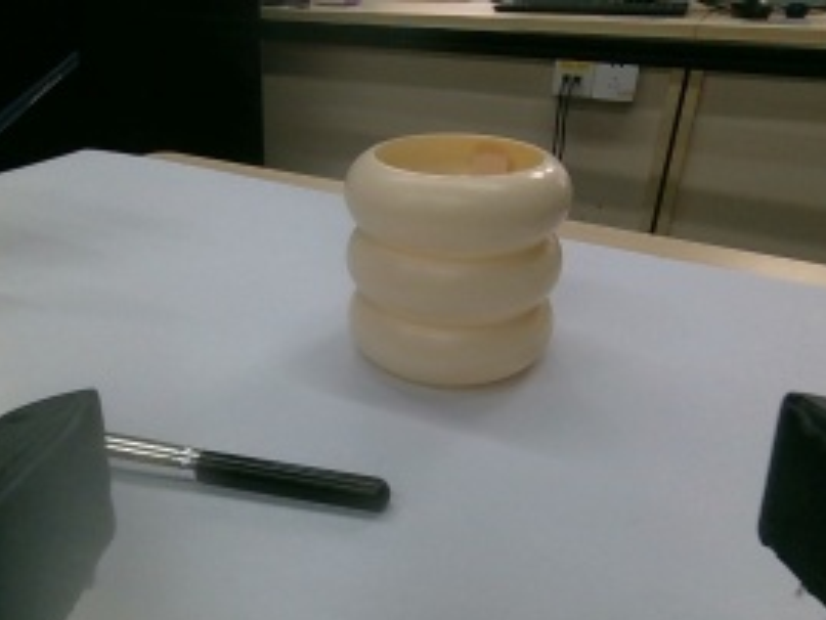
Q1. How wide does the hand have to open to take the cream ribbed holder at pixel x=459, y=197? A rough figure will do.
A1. 4 in.

